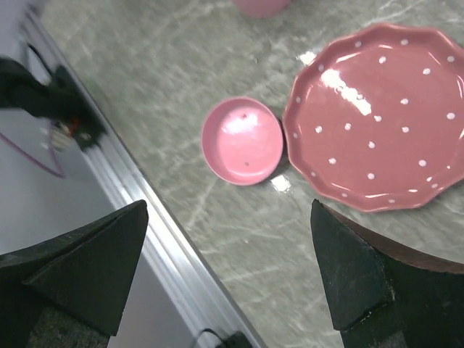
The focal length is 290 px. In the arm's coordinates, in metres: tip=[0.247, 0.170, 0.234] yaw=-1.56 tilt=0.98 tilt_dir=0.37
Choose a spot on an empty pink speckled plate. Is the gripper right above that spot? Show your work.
Empty pink speckled plate: at (380, 124)
Going straight down, the gripper lands at: (316, 191)
Offset right in the image ≈ 0.065 m
Offset up in the image ≈ 0.074 m
Image right, in the arm's axes = (cos(yaw), sin(yaw)) = (cos(-1.56), sin(-1.56)) = (0.011, -1.000)
Image up, in the arm's axes = (-sin(yaw), cos(yaw)) = (1.000, 0.011)
Move = offset right × image right + offset up × image up = 0.065 × (0.011, -1.000) + 0.074 × (1.000, 0.011) = (0.075, -0.064) m
New position = tip + move = (0.247, 0.170) + (0.075, -0.064) = (0.322, 0.106) m
Length of the move = √(0.075² + (-0.064)²) = 0.099 m
Lined up (within 0.02 m)? 0.099 ≥ 0.02, so no
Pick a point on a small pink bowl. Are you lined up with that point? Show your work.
Small pink bowl: at (242, 139)
Going straight down, the gripper lands at: (316, 191)
Offset right in the image ≈ -0.102 m
Offset up in the image ≈ 0.067 m
Image right, in the arm's axes = (cos(yaw), sin(yaw)) = (cos(-1.56), sin(-1.56)) = (0.011, -1.000)
Image up, in the arm's axes = (-sin(yaw), cos(yaw)) = (1.000, 0.011)
Move = offset right × image right + offset up × image up = -0.102 × (0.011, -1.000) + 0.067 × (1.000, 0.011) = (0.066, 0.103) m
New position = tip + move = (0.247, 0.170) + (0.066, 0.103) = (0.313, 0.273) m
Length of the move = √(0.066² + 0.103²) = 0.122 m
Lined up (within 0.02 m)? 0.122 ≥ 0.02, so no
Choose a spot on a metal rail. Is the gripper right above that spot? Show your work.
Metal rail: at (174, 262)
Going straight down, the gripper lands at: (316, 191)
Offset right in the image ≈ -0.228 m
Offset up in the image ≈ -0.119 m
Image right, in the arm's axes = (cos(yaw), sin(yaw)) = (cos(-1.56), sin(-1.56)) = (0.011, -1.000)
Image up, in the arm's axes = (-sin(yaw), cos(yaw)) = (1.000, 0.011)
Move = offset right × image right + offset up × image up = -0.228 × (0.011, -1.000) + (-0.119) × (1.000, 0.011) = (-0.122, 0.227) m
New position = tip + move = (0.247, 0.170) + (-0.122, 0.227) = (0.125, 0.397) m
Length of the move = √((-0.122)² + 0.227²) = 0.258 m
Lined up (within 0.02 m)? 0.258 ≥ 0.02, so no
